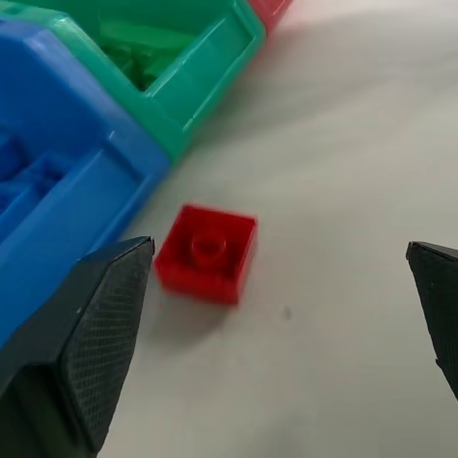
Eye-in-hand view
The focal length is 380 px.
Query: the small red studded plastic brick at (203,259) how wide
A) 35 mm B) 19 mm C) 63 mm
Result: A) 35 mm
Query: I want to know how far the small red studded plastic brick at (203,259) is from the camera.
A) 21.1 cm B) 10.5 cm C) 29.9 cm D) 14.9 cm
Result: D) 14.9 cm
